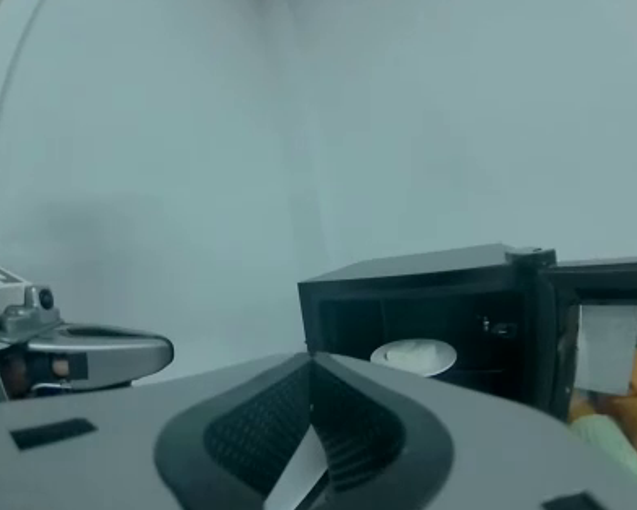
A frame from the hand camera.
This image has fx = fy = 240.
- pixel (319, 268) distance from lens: 0.952 m
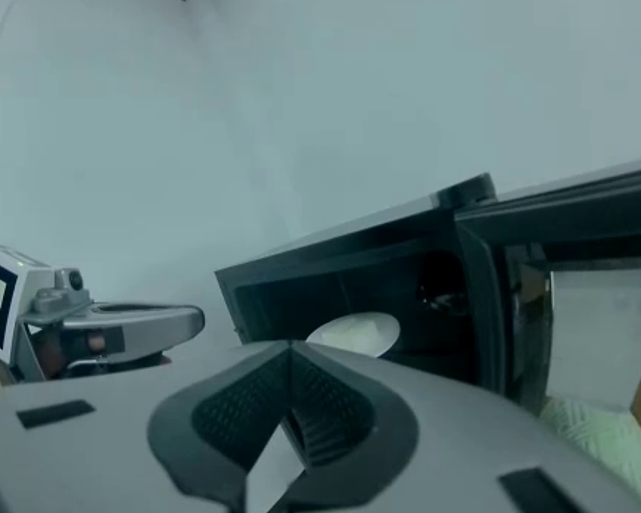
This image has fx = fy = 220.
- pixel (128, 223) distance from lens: 0.501 m
